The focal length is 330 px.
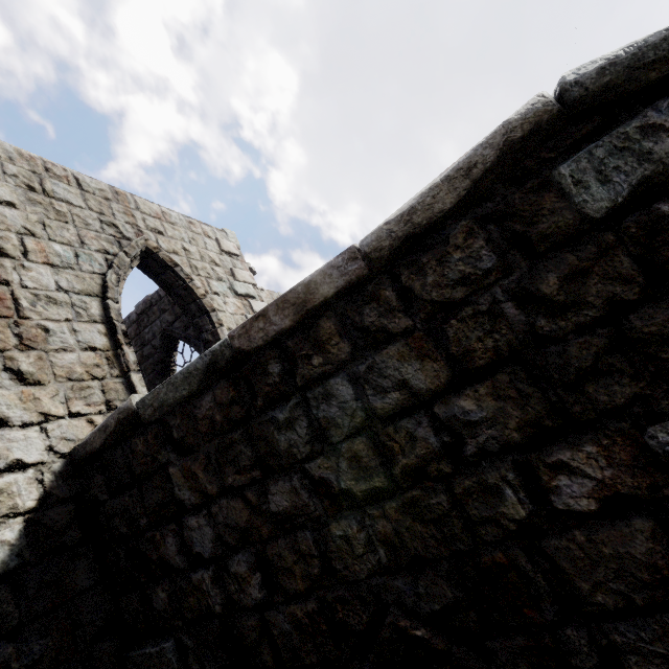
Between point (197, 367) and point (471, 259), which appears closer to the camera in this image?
point (471, 259)

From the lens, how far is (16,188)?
4488 mm

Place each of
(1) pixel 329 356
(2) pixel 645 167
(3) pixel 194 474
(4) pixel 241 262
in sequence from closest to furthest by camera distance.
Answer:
(2) pixel 645 167, (1) pixel 329 356, (3) pixel 194 474, (4) pixel 241 262

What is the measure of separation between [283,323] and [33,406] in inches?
120

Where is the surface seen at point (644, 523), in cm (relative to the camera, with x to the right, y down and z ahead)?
(144, 87, 155)

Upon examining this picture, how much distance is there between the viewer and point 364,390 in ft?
7.03

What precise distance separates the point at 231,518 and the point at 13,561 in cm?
195

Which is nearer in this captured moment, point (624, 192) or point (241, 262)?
point (624, 192)

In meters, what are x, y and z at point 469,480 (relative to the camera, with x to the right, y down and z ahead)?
(0.76, 0.81, 1.87)

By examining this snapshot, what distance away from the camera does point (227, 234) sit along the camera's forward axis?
8547 mm

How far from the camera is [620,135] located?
1.59 metres

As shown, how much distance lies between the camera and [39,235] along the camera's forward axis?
174 inches

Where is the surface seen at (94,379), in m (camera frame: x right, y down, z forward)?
(-2.92, 0.55, 4.08)

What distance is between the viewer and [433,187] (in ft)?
6.37

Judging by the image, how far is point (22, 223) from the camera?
432 cm

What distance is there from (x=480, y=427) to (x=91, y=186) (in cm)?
685

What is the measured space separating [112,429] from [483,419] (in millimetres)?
3235

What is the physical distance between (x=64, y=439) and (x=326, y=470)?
121 inches

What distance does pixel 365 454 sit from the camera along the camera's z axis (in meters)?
2.13

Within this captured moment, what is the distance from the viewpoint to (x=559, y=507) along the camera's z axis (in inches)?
66.5

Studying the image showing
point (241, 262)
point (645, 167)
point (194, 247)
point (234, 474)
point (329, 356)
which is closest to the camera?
point (645, 167)

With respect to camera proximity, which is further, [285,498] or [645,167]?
[285,498]

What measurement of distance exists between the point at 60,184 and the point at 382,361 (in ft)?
19.5
